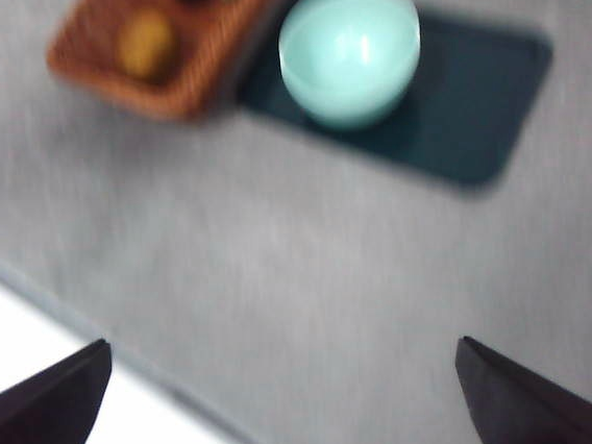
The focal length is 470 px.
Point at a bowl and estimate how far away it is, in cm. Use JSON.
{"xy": [350, 44], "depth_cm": 45.2}
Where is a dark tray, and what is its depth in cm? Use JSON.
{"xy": [454, 127], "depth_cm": 41.9}
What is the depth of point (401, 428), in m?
0.342
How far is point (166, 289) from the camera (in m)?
0.427
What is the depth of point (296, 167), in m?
0.443
